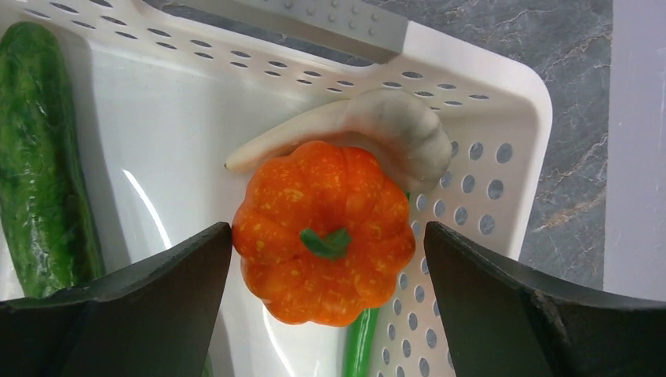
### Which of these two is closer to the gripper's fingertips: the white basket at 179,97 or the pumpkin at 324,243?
The pumpkin.

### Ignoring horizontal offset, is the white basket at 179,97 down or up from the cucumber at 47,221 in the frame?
Up.

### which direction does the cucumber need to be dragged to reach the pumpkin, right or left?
Right.

